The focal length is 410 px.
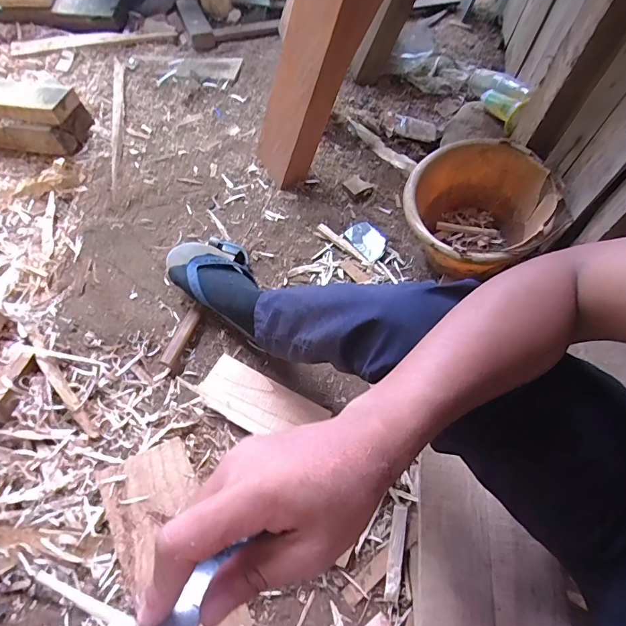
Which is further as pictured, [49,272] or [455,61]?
[455,61]

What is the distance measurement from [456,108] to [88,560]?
1230 millimetres

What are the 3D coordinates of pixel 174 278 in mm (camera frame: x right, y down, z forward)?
(-244, -59, 735)

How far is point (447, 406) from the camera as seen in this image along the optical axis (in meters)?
0.243

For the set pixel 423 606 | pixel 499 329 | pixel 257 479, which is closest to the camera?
pixel 257 479

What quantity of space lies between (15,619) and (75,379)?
0.325 meters

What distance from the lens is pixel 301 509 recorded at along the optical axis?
18.9 centimetres

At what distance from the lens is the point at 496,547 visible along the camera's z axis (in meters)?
0.481

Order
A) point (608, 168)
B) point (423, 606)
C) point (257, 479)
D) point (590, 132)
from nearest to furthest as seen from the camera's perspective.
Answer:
point (257, 479), point (423, 606), point (608, 168), point (590, 132)

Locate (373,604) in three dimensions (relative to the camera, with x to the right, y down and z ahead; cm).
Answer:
(8.4, 40.2, 54.3)

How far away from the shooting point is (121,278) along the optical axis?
819 mm

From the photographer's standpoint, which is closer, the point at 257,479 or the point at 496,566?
the point at 257,479

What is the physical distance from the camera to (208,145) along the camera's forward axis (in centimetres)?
101.7

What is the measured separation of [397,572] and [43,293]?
2.477 ft

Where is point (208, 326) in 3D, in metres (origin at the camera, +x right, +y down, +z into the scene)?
(-0.193, 0.027, 0.767)

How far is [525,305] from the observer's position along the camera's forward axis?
11.30 inches

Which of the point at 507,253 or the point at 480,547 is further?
the point at 507,253

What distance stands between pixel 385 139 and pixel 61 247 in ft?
2.424

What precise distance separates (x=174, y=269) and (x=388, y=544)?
56.6 centimetres

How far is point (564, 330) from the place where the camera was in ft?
0.959

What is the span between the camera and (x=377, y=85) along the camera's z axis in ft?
3.674

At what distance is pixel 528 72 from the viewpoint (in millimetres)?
931

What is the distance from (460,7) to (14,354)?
1.638 metres
